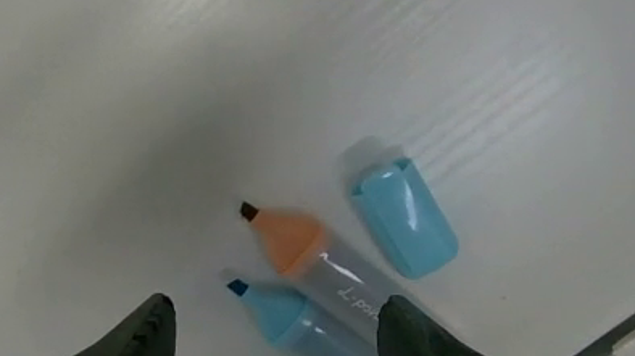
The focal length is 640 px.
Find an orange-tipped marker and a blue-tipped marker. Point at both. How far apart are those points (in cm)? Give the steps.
Orange-tipped marker: at (290, 240), depth: about 22.0 cm
Blue-tipped marker: at (286, 310), depth: about 22.8 cm
Offset in the image plane: about 2.5 cm
Depth offset = 22.8 - 22.0 = 0.8 cm
Total distance = sqrt(offset in the image plane^2 + depth offset^2) = sqrt(2.5^2 + 0.8^2) = 2.6 cm
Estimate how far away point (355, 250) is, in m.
0.227
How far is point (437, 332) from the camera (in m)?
0.115
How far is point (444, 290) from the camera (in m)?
0.237
